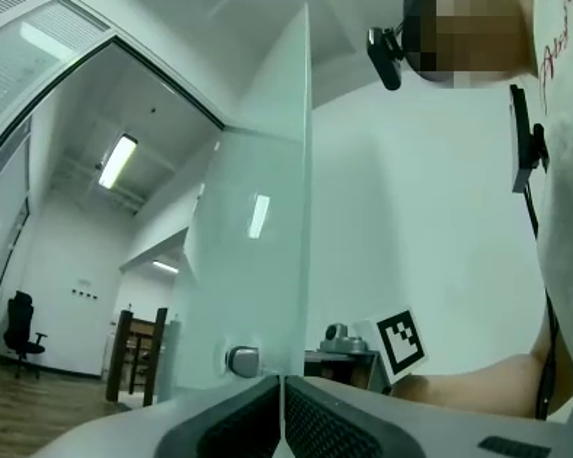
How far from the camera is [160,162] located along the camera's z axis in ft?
10.200

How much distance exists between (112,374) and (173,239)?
198.5 cm

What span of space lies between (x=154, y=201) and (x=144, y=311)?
6.601 ft

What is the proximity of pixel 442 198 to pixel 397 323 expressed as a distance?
68.8 cm

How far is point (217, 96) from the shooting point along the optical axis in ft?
4.340

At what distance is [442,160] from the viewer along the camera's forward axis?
2.427 feet

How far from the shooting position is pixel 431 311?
54.9cm

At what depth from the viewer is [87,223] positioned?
10.108 ft

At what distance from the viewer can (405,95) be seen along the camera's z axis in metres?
1.008

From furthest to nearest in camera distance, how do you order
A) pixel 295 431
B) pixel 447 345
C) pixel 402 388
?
pixel 447 345, pixel 402 388, pixel 295 431

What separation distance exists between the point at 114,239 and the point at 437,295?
460.0 cm

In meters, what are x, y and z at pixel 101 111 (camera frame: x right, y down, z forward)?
(-2.410, -1.685, 2.313)

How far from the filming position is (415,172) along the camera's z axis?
78.7 cm

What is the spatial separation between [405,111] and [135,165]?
373.2 cm

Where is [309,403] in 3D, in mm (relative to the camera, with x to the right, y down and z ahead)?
(10, 73, 74)

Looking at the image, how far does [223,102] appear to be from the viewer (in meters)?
1.360

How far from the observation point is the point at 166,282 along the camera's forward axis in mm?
3822

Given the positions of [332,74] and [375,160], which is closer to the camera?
[375,160]

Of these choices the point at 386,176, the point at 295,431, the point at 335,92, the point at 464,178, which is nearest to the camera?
the point at 295,431

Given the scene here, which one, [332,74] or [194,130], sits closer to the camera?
[332,74]

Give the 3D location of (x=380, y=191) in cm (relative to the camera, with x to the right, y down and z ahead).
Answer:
(36.6, -15.6, 84.0)

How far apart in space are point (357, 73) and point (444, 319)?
214.9 centimetres

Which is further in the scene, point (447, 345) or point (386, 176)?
point (386, 176)
